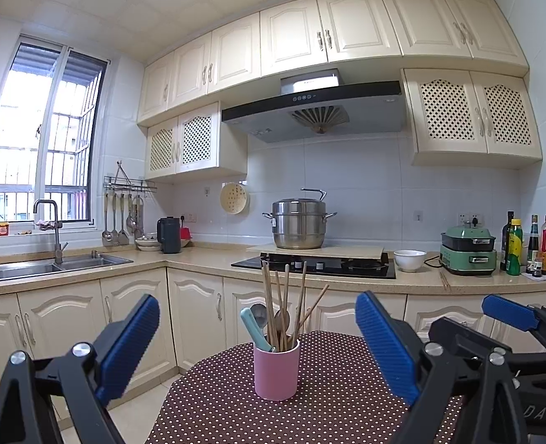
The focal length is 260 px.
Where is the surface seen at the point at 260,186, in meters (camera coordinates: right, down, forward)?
(-0.080, -0.240, 1.705)

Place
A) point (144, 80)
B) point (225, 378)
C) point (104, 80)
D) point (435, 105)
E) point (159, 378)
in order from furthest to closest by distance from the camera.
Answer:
point (144, 80), point (104, 80), point (159, 378), point (435, 105), point (225, 378)

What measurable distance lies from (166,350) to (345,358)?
119.9 centimetres

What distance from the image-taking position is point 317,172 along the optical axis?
1.526 meters

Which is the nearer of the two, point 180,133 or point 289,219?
point 289,219

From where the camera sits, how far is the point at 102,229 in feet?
4.901

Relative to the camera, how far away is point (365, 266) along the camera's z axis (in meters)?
1.110

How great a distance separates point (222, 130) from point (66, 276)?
118.4 centimetres

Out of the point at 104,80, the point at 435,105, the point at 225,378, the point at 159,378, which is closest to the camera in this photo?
the point at 225,378

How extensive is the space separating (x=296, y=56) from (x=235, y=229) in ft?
3.926

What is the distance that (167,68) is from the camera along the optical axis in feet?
5.041

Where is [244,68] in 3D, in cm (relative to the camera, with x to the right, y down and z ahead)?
(-14.5, -85.5, 124.2)

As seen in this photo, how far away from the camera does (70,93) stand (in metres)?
1.249

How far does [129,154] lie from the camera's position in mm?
1667

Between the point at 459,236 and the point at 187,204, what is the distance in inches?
73.81

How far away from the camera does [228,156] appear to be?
1552mm

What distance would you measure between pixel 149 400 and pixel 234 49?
2.082 m

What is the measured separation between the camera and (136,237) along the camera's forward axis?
67.11 inches

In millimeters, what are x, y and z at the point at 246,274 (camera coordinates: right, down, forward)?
(-113, 227, 1098)

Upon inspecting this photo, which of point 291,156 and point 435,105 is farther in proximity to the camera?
point 291,156

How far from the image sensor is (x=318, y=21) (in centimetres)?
103.1

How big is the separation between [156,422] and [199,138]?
1.549 meters

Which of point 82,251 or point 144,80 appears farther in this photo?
point 144,80
